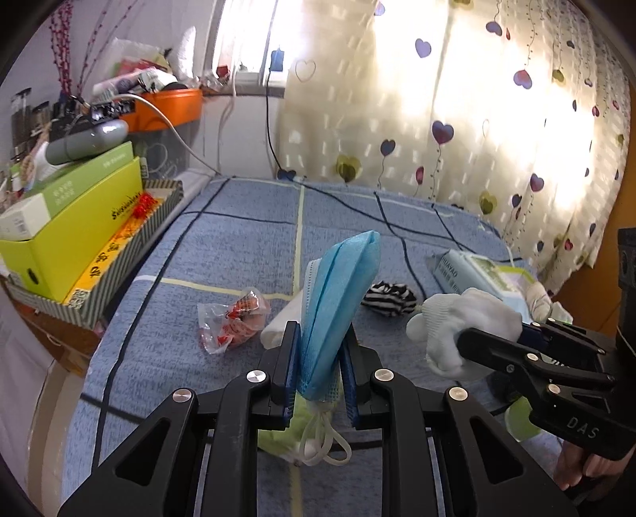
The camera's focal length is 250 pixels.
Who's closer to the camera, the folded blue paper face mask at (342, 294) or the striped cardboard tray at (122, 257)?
the folded blue paper face mask
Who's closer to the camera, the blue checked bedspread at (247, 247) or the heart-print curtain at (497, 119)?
the blue checked bedspread
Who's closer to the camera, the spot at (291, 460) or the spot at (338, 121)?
the spot at (291, 460)
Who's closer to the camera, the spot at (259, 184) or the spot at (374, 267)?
the spot at (374, 267)
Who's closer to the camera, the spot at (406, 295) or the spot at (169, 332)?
the spot at (169, 332)
